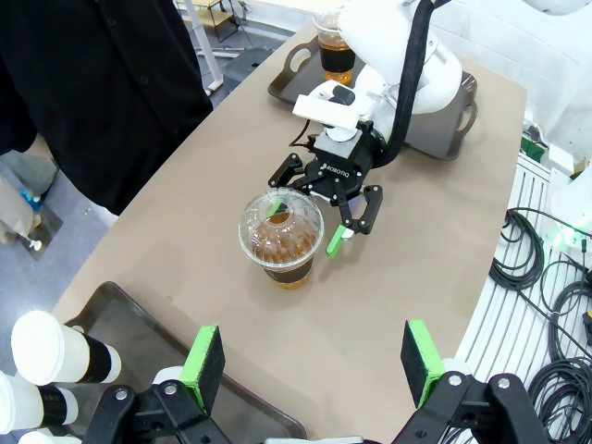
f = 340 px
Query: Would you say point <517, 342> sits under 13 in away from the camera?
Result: No
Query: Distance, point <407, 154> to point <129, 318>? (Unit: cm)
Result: 55 cm
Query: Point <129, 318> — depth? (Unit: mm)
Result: 471 mm
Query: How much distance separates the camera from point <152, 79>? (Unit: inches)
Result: 21 in
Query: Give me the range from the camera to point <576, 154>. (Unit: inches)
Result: 46 in
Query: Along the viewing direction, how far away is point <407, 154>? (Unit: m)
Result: 0.57 m
